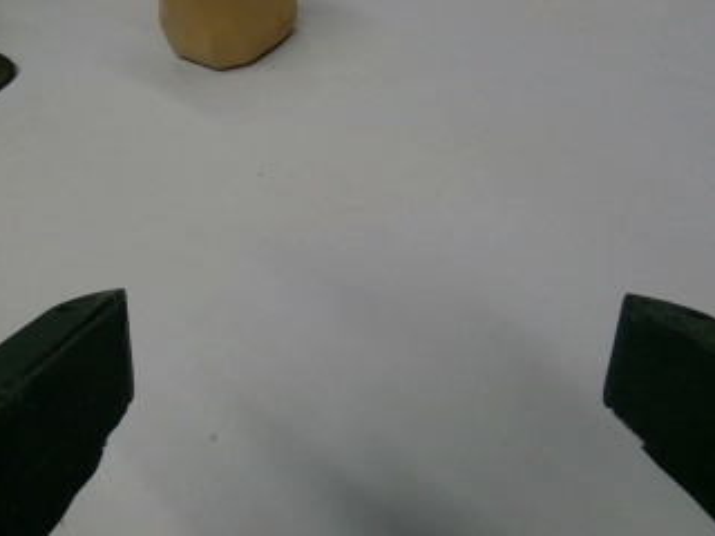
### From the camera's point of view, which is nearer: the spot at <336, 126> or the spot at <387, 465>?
the spot at <387, 465>

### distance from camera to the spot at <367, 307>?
17.8 cm

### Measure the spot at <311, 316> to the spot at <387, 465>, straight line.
5.9 cm

